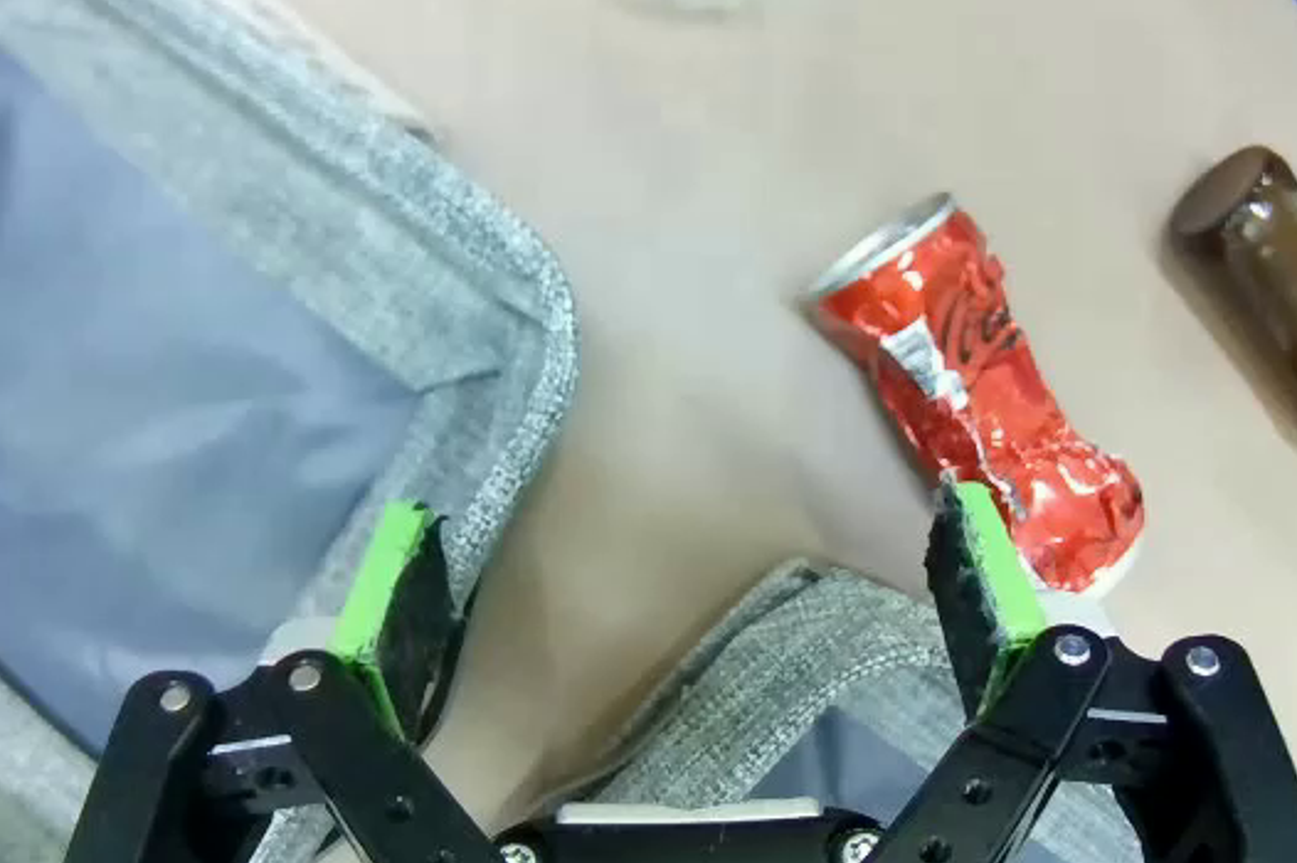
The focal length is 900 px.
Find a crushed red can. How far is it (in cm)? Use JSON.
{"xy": [982, 393], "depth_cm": 23.5}
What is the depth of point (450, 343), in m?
0.242
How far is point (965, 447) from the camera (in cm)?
23.6
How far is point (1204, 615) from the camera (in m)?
0.286
